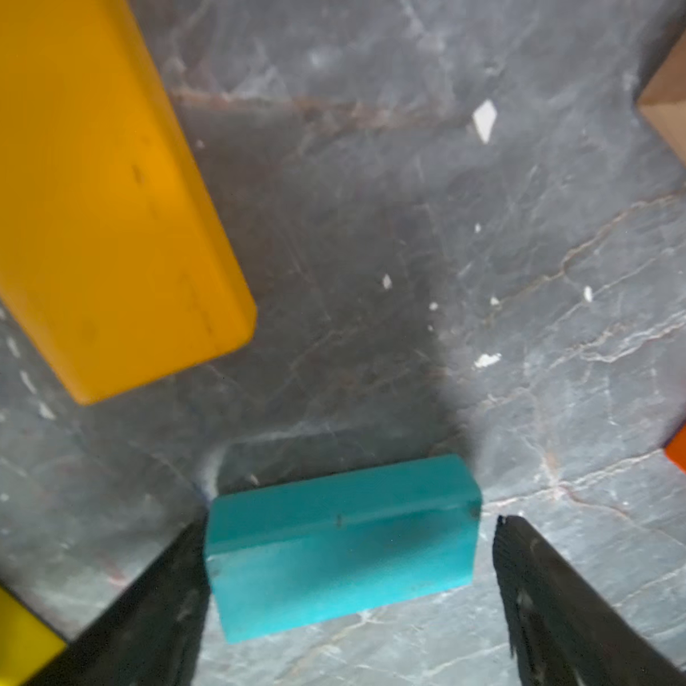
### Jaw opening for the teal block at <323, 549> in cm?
Maybe 3.3 cm.

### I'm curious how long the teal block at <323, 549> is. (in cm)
My estimate is 5.9 cm.

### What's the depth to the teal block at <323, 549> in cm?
About 8.1 cm from the camera.

